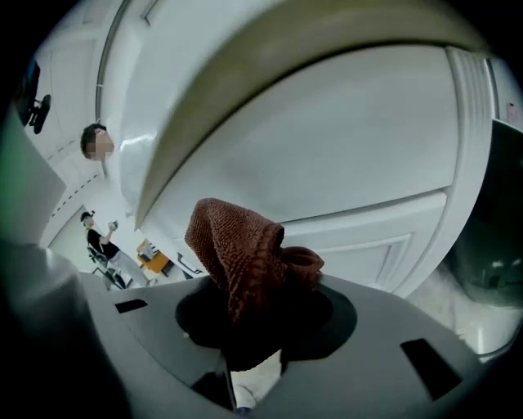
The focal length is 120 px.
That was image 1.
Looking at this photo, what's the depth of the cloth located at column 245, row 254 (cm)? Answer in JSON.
{"estimate_cm": 6.5}
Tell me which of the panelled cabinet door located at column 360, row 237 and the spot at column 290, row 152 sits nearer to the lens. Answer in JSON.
{"estimate": "spot at column 290, row 152"}
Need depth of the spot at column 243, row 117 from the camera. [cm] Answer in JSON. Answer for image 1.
{"estimate_cm": 6.7}
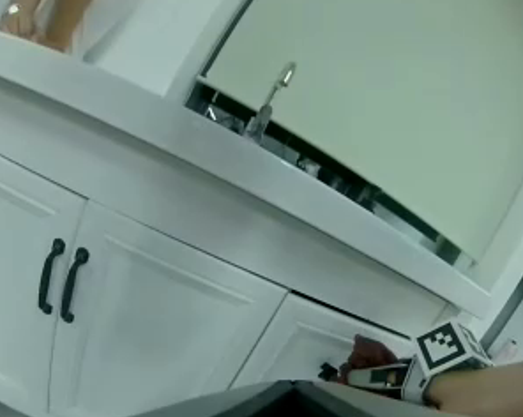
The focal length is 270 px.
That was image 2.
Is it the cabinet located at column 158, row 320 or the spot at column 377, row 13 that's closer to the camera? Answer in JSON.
{"estimate": "cabinet located at column 158, row 320"}
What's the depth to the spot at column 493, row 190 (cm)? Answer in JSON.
{"estimate_cm": 105.0}
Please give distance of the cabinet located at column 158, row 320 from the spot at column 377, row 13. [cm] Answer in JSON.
{"estimate_cm": 119.8}
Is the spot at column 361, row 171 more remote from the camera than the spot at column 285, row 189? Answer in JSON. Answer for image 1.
{"estimate": false}
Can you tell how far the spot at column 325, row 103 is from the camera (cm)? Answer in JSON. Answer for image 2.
{"estimate_cm": 92.2}
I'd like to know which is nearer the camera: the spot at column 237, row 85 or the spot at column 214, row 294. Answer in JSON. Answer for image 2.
{"estimate": "spot at column 214, row 294"}
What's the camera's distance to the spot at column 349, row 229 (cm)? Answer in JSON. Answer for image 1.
{"estimate_cm": 9.9}
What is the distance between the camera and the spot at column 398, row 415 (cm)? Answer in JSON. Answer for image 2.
{"estimate_cm": 6.5}
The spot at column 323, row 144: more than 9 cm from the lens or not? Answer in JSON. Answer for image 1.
{"estimate": false}
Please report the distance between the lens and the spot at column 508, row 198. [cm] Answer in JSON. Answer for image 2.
{"estimate_cm": 106.7}
